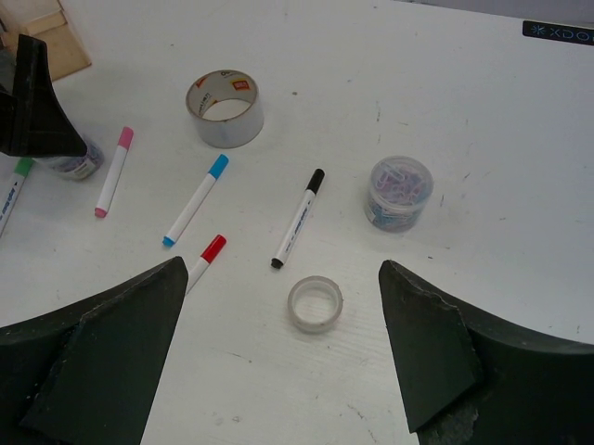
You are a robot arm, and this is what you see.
What side-to-side motion aligns the claw with the green marker located at <21, 171> (meters)? No need to be exact. Around 0.33 m left.
How much more forward travel do the fingers need to be level with the pink marker located at <102, 209> (meters)? No need to be exact. Approximately 0.19 m.
For the next grasp on the pink marker located at <102, 209>, shift left or shift right? Pretty sure it's left.
Say whether the red marker located at <207, 257> is left of the gripper. Yes.
How far must the end effector move forward until its tips are level with the red marker located at <207, 257> (meters)? No need to be exact. Still 0.13 m.
